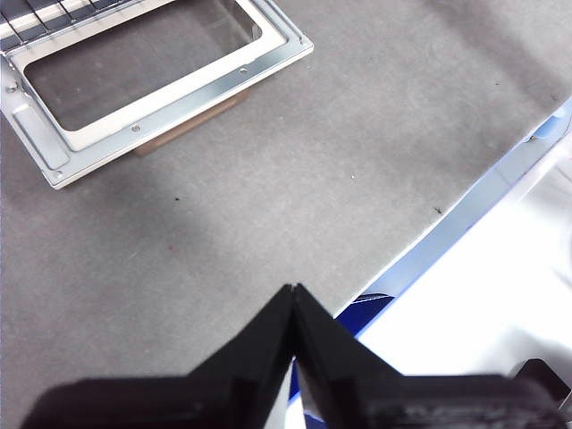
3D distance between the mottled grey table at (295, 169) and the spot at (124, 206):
172 millimeters
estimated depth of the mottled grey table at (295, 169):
427 millimeters
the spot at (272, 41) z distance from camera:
428 millimeters
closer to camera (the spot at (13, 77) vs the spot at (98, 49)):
the spot at (13, 77)
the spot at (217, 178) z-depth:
409 millimeters
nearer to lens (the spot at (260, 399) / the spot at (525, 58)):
the spot at (260, 399)
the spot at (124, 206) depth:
385 millimeters
